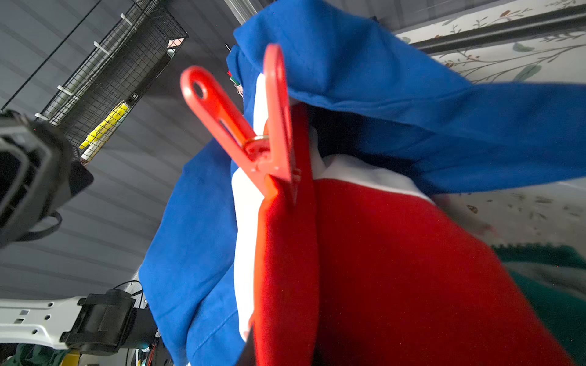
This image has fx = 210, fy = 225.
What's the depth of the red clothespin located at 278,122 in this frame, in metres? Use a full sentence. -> Looking through the camera, the red clothespin located at 278,122 is about 0.059m away.
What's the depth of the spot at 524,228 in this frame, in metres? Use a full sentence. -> Looking through the camera, the spot at 524,228 is about 0.179m away.
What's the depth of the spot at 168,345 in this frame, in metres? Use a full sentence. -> Looking through the camera, the spot at 168,345 is about 0.165m away.
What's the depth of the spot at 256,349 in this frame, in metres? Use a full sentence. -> Looking through the camera, the spot at 256,349 is about 0.053m away.
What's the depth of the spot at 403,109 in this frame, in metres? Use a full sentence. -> Looking through the camera, the spot at 403,109 is about 0.100m away.
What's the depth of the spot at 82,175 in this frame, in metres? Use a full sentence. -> Looking through the camera, the spot at 82,175 is about 0.172m away.
